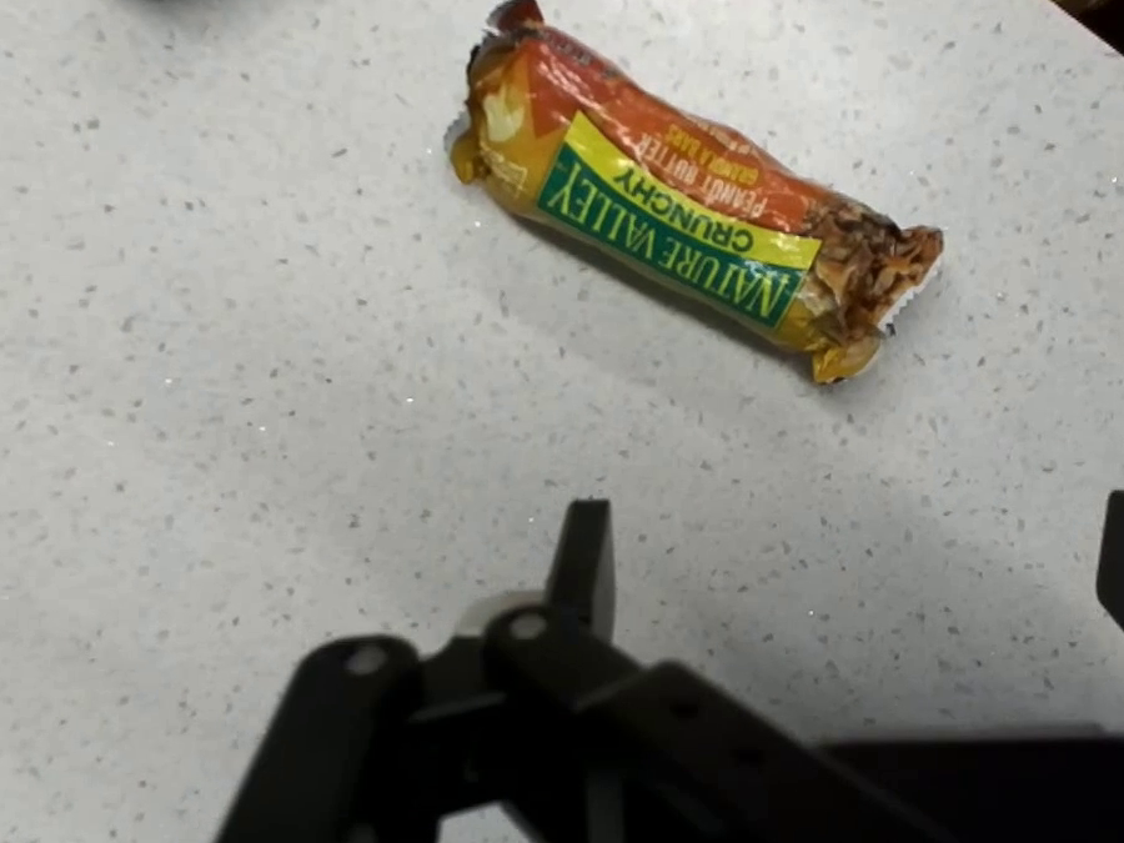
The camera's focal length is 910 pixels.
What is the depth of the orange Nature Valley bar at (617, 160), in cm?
21.9
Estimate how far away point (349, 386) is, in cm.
25.3
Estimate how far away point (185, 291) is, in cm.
24.8
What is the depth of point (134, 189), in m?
0.243
